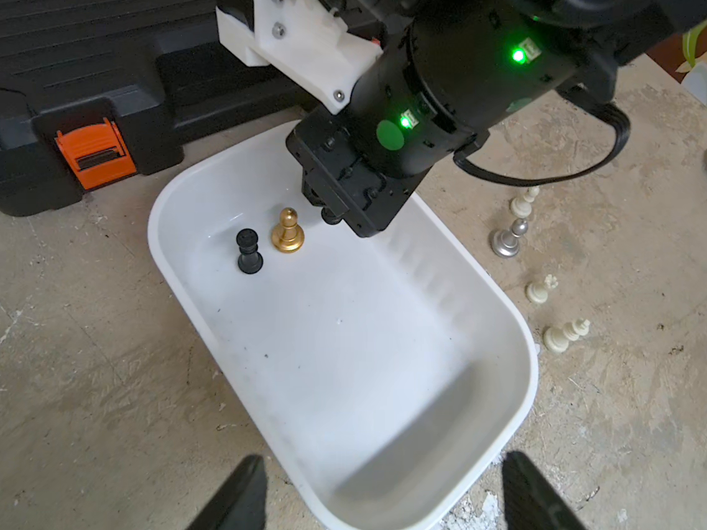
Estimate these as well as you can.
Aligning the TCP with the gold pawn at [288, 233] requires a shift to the left.
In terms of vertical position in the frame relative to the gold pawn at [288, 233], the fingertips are further down.
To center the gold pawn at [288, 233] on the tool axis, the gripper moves 3.1 inches left and 2.1 inches down.
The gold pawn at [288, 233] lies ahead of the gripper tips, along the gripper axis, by 9.0 inches.
